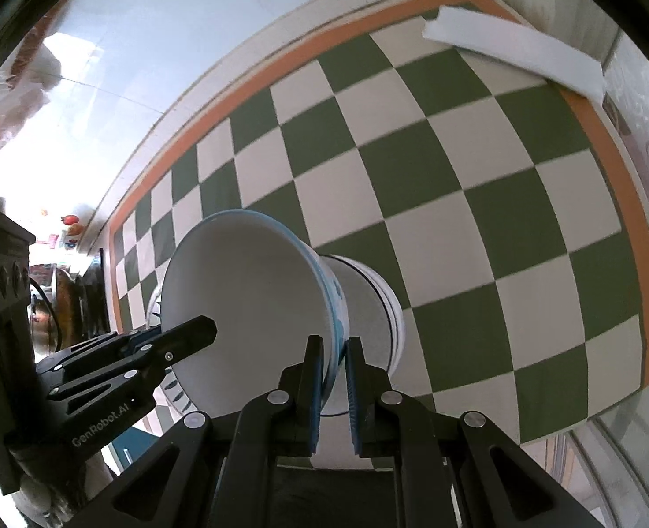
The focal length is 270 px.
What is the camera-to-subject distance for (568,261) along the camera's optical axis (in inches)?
6.30

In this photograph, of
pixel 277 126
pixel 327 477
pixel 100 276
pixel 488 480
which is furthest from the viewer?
pixel 100 276

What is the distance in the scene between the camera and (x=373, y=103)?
0.805ft

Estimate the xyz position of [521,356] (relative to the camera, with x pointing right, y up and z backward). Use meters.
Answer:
(0.164, -0.076, -0.175)

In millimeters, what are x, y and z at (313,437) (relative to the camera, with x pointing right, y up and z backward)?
(-3, -47, -63)

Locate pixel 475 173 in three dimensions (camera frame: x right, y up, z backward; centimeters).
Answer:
(12.9, 7.9, -20.1)

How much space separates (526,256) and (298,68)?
0.340 metres

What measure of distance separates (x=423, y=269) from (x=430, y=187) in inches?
2.85

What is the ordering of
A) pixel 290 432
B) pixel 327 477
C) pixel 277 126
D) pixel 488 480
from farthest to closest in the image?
pixel 277 126 > pixel 327 477 > pixel 290 432 > pixel 488 480

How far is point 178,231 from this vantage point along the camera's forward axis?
377mm

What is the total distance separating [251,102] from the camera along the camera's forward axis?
1.065 feet

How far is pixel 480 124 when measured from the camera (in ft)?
0.648

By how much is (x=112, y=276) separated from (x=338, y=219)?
0.601 m

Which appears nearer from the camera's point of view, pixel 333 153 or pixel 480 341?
pixel 480 341

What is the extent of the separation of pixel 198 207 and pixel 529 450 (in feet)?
1.613

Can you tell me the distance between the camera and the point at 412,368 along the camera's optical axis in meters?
0.217

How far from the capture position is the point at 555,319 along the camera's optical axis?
0.163m

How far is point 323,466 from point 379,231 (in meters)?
0.265

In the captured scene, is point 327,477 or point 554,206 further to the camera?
point 327,477

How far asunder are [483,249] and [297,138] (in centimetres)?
22.3

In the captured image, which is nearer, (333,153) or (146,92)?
(333,153)

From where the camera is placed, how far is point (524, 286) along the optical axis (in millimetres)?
179

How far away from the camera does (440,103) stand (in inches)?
8.44
